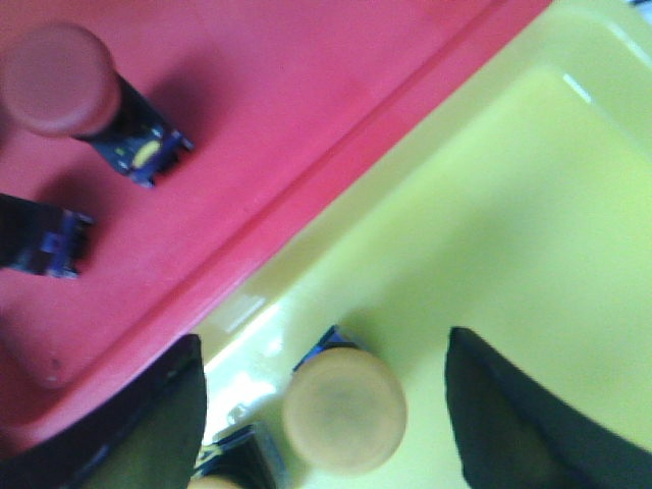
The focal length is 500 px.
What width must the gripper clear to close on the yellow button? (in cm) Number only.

3.8

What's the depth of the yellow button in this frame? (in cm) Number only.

15.4

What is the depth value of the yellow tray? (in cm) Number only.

22.9

